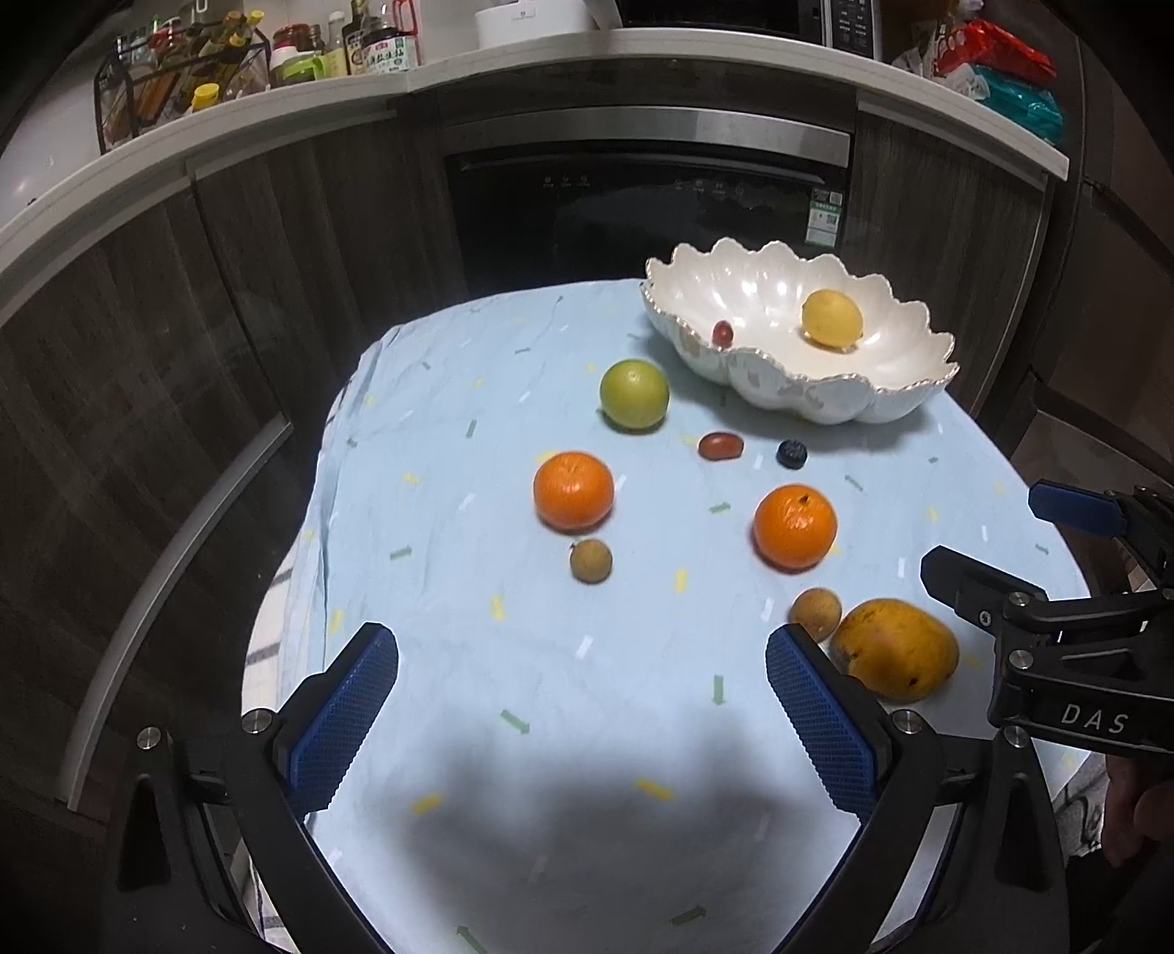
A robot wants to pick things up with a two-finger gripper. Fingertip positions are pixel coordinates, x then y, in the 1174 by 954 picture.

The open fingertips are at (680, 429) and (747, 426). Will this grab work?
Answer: No

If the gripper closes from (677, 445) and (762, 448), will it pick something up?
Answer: Yes

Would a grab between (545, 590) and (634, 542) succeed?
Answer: Yes

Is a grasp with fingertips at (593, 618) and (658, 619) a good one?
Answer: No

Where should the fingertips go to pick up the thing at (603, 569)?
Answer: [[552, 569], [630, 561]]

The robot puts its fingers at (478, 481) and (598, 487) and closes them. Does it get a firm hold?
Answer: No

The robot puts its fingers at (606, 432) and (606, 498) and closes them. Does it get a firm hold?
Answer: No

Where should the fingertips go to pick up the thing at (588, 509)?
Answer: [[518, 507], [630, 495]]

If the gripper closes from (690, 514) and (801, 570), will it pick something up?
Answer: No

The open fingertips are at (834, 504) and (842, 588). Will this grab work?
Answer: No

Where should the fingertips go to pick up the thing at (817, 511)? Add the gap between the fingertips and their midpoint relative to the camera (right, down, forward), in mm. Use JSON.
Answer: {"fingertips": [[745, 487], [842, 588]], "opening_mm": 85, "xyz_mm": [119, 20, 234]}

